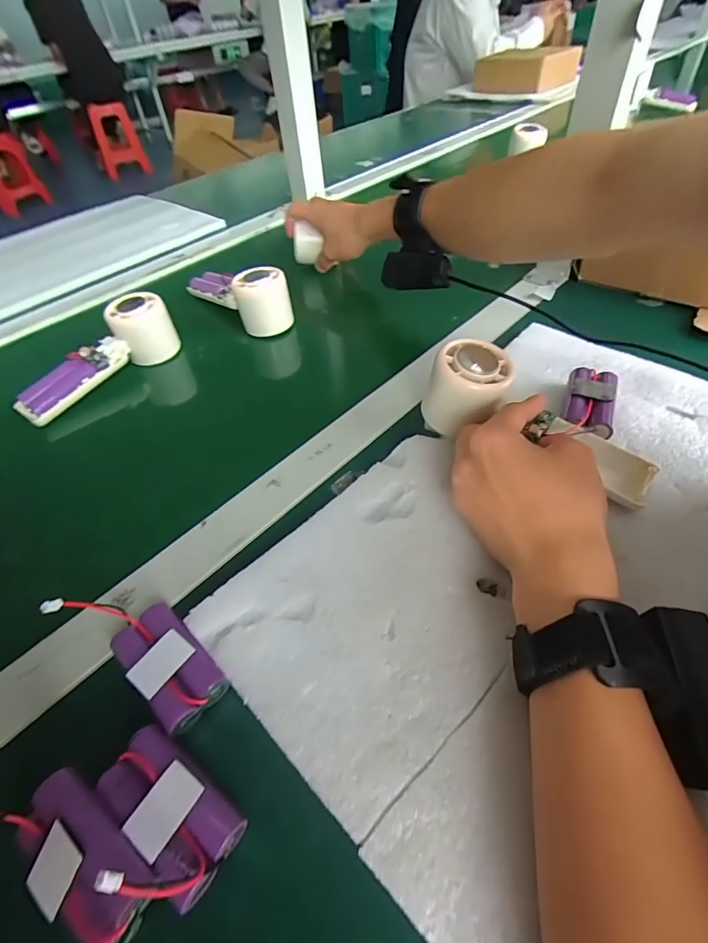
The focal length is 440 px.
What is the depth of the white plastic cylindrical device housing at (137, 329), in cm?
45.0
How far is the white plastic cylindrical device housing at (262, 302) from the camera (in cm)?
46.6
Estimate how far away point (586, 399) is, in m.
0.324
